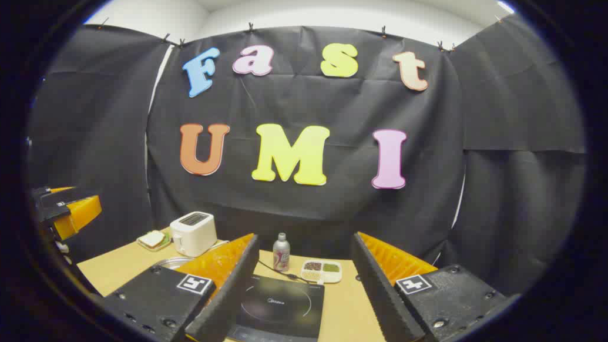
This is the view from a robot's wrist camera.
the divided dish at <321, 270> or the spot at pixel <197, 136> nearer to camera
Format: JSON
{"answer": "divided dish at <321, 270>"}
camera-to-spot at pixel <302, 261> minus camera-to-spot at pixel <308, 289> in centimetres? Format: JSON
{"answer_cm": 24.4}
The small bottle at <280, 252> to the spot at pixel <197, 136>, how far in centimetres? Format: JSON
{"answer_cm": 81.5}
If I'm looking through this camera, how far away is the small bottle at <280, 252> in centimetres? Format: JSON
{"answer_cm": 64.0}
